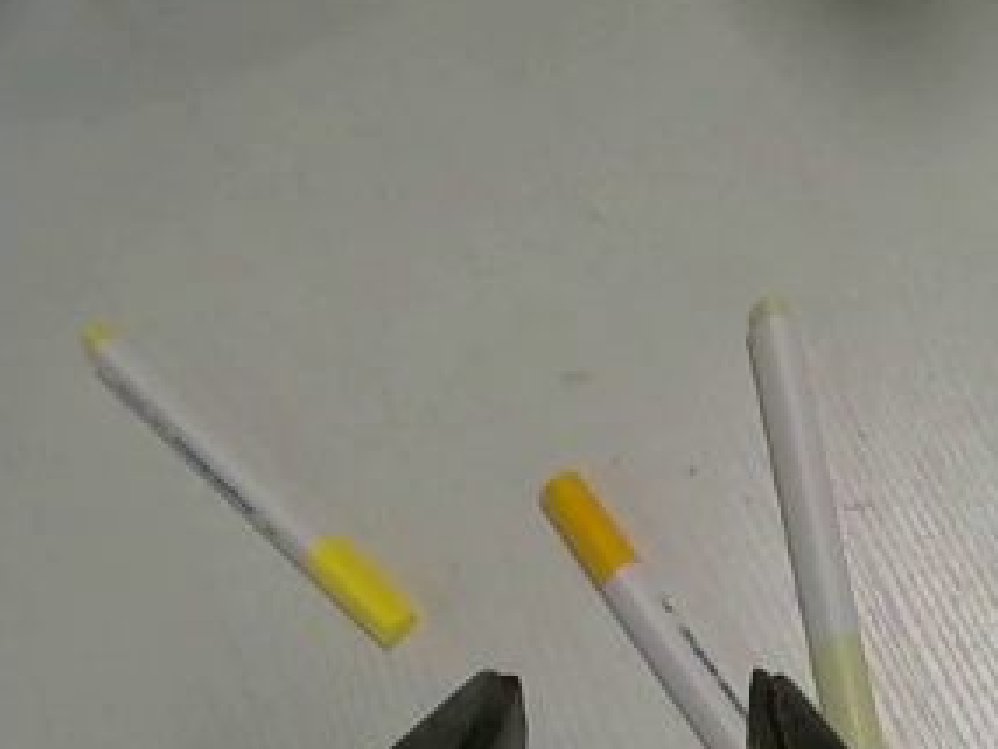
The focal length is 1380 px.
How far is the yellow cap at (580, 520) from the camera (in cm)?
37.1
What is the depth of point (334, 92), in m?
0.40
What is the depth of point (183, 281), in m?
0.38
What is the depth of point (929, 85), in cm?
38.6
